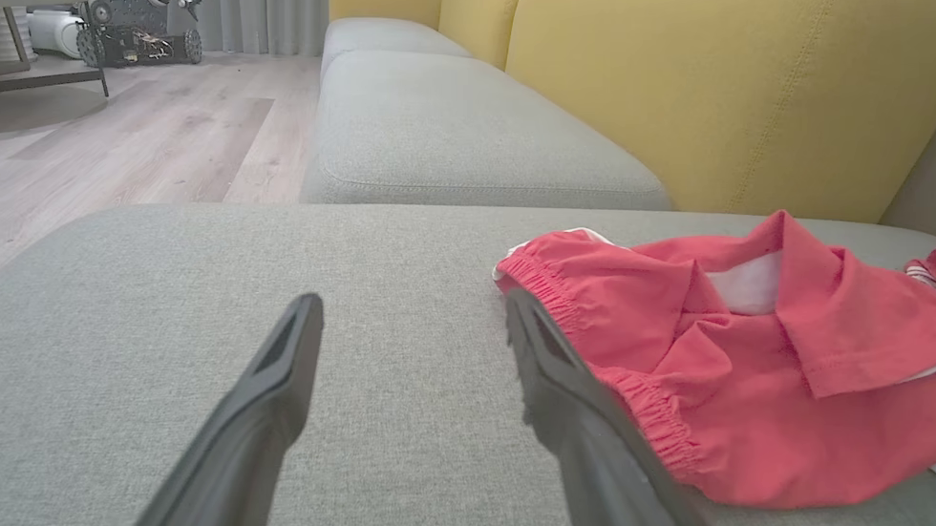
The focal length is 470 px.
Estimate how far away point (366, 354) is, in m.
0.28
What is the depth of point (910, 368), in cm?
21.2
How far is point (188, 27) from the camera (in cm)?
291.8
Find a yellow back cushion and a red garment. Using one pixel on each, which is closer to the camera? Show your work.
Yellow back cushion: at (761, 62), depth ≈ 60.8 cm
Red garment: at (761, 342), depth ≈ 24.9 cm
Compare the depths: 24.9 < 60.8
Closer to the camera: red garment
